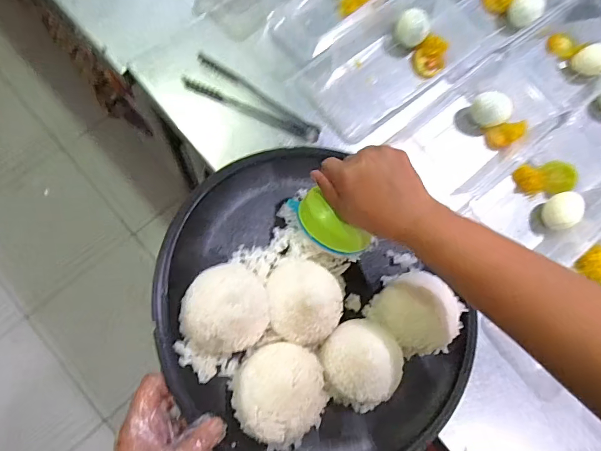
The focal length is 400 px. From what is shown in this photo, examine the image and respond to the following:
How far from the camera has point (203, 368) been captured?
0.364 meters

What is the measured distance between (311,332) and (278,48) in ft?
1.199

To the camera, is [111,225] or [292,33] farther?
[111,225]

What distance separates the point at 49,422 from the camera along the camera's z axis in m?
1.317

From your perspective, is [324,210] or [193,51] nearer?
[324,210]

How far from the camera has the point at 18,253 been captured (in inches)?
47.67

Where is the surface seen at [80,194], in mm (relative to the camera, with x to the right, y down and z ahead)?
(-749, -107, 1320)

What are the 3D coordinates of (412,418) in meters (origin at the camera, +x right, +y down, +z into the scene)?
(0.114, 0.198, 0.413)

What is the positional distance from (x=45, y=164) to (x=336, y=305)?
1469 mm

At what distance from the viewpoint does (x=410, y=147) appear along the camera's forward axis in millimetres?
559

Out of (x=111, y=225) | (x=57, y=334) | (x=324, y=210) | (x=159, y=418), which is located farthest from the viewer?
(x=111, y=225)

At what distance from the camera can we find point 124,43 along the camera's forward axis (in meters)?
0.514

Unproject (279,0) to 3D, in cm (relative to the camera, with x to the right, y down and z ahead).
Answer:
(-2.9, -30.8, 54.2)

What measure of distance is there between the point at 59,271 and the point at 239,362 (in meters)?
1.133

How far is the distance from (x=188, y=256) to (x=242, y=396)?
0.148 metres

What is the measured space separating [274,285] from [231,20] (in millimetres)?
367

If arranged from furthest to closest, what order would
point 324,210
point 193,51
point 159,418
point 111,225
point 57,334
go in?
point 111,225 → point 57,334 → point 193,51 → point 324,210 → point 159,418

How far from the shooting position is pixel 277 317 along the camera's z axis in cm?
38.4

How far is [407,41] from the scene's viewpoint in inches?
20.66

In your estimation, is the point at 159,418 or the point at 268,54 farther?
the point at 268,54

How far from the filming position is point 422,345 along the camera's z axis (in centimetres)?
41.0

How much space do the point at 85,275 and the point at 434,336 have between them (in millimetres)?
1250

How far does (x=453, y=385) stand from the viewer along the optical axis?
0.429 m
